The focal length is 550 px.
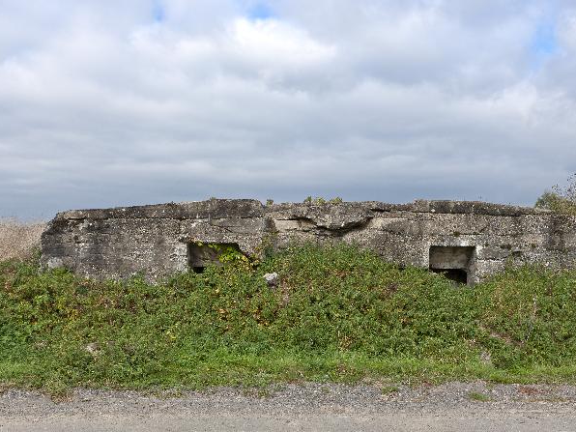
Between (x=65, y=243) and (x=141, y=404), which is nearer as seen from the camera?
(x=141, y=404)

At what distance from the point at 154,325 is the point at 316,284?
8.18ft

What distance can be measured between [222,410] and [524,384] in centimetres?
326

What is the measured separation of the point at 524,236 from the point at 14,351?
8472 mm

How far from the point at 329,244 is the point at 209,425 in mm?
5547

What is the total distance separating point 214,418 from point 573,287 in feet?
21.4

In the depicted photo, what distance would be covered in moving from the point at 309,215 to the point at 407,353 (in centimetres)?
381

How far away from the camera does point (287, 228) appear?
10.3 meters

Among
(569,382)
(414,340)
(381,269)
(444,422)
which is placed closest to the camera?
(444,422)

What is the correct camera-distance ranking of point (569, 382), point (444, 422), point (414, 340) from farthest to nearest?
point (414, 340), point (569, 382), point (444, 422)

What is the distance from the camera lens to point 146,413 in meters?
5.18

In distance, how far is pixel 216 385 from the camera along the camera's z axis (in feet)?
19.3

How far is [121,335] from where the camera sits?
757 cm

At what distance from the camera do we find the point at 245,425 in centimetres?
487

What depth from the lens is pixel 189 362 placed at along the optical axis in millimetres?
6581

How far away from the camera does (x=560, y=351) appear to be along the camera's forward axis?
700 centimetres

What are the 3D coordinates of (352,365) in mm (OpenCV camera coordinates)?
(737, 1716, 6305)

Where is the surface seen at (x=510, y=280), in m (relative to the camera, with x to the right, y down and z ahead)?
(3.82, 1.11, 9.37)

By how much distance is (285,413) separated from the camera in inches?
203

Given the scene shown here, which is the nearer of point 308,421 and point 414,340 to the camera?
point 308,421

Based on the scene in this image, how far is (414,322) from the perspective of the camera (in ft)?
24.9

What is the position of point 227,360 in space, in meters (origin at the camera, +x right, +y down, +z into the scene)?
(-0.73, 1.75, 6.69)
